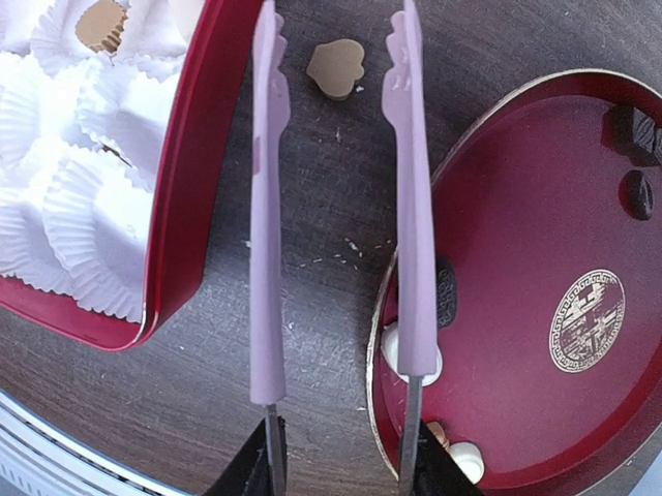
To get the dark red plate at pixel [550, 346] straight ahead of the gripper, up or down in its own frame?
Down.

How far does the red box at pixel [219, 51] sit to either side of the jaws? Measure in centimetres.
4.5 cm left.

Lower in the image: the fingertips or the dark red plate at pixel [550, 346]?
The fingertips.

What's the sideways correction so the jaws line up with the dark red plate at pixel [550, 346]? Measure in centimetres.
12.9 cm right.

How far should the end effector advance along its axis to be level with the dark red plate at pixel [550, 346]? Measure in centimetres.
7.8 cm.

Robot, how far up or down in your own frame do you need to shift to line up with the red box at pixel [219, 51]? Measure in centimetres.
10.8 cm up.

